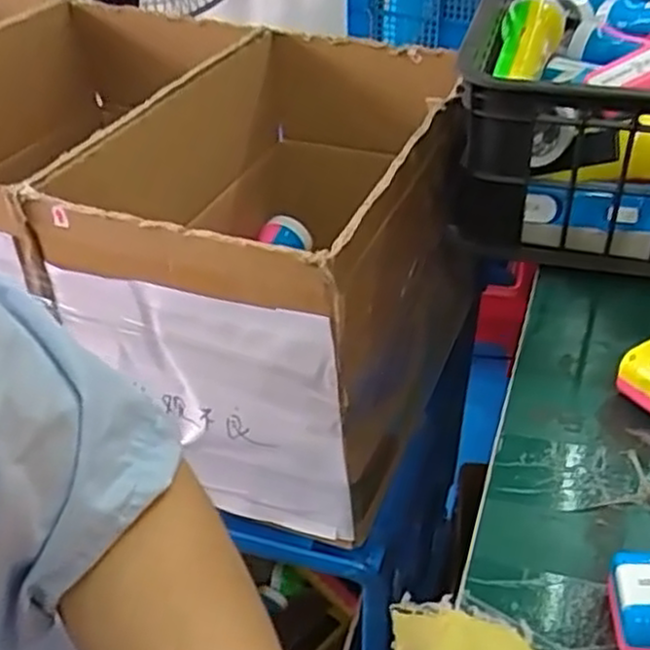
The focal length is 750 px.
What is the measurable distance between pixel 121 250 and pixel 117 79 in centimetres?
40.8

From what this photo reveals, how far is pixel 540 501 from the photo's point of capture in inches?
15.05

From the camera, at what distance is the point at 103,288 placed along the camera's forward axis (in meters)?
0.500

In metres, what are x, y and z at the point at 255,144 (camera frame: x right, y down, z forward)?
(-0.071, -0.188, 0.810)

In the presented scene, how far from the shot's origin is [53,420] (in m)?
0.273

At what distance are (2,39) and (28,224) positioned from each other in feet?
1.454

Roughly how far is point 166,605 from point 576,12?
2.145 ft

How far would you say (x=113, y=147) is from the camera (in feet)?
2.754

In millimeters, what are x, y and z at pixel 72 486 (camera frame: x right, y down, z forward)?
(-93, 60, 285)

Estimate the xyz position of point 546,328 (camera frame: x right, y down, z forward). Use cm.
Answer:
(15.1, 0.2, 49.9)

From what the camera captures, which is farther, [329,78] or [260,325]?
[329,78]

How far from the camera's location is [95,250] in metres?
0.484

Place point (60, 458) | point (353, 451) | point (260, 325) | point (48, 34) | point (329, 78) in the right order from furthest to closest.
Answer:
point (48, 34)
point (329, 78)
point (353, 451)
point (260, 325)
point (60, 458)

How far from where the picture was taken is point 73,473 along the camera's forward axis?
0.933ft

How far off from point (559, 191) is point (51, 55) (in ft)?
1.890

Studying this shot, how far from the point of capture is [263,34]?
2.285ft

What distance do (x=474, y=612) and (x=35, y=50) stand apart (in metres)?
0.750

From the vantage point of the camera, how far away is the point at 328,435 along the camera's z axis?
0.495m

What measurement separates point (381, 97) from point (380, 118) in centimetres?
2.2

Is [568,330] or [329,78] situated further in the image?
[329,78]

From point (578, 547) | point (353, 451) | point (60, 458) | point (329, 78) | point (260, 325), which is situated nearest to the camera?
point (60, 458)

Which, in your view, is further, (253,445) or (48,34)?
(48,34)

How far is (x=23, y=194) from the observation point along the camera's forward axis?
1.597 feet
